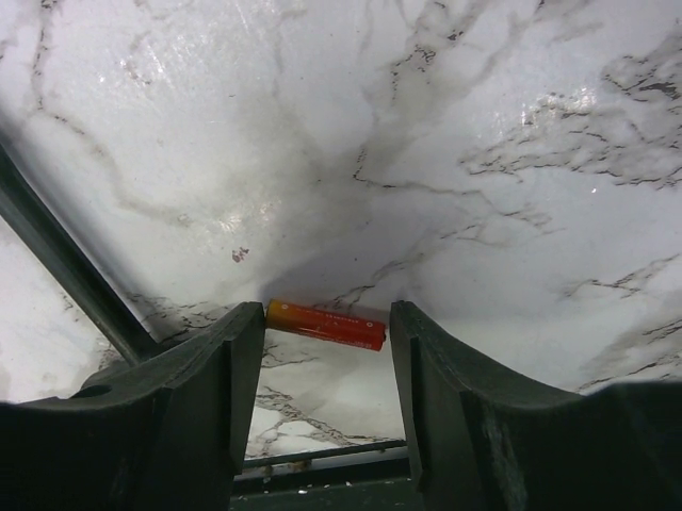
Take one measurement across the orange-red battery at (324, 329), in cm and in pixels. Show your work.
Actual size: about 1.0 cm
Edge pixels: (322, 339), (328, 312)
Apparent size = sqrt((328 - 322)^2 + (339 - 312)^2) = 28 px
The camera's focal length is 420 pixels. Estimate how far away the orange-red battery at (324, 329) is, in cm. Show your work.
Distance = focal length * actual size / apparent size = 420 * 1.0 / 28 = 15.0 cm
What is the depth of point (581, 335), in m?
0.148
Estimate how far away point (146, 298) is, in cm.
16.2
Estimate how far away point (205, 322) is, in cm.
16.4
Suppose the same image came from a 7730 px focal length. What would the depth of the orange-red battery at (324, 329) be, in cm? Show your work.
Distance = focal length * actual size / apparent size = 7730 * 1.0 / 28 = 276.1 cm
